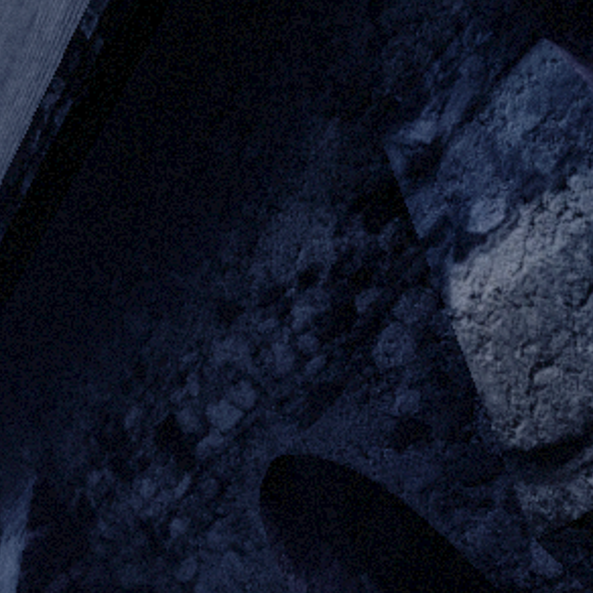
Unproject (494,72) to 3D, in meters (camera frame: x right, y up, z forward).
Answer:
(0.64, 0.73, 2.08)

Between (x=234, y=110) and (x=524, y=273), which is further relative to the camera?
(x=234, y=110)

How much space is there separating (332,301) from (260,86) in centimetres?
101

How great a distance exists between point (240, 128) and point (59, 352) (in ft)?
6.93

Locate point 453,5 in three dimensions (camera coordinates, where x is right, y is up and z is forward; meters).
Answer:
(0.57, 1.05, 2.27)

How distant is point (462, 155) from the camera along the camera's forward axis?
6.93 ft

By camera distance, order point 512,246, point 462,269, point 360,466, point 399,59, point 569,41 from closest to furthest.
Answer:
point 512,246 < point 462,269 < point 569,41 < point 399,59 < point 360,466

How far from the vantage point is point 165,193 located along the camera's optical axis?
3261 millimetres

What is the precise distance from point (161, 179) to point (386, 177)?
1.21 meters

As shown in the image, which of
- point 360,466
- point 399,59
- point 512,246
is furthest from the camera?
point 360,466

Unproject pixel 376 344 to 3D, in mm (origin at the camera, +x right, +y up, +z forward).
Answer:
(333, -181, 2979)

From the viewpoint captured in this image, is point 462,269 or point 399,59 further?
point 399,59

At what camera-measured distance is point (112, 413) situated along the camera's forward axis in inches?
161

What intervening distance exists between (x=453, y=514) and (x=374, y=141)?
1634 mm

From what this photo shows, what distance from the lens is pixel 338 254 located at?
290 cm

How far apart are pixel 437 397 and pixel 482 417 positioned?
18cm

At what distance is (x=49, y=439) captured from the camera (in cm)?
455

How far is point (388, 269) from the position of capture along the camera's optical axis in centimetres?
281

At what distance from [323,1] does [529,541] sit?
232cm

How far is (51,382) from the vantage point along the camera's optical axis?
170 inches

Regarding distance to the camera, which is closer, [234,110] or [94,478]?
[234,110]

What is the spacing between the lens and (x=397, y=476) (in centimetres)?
319

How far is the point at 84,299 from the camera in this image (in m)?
3.87
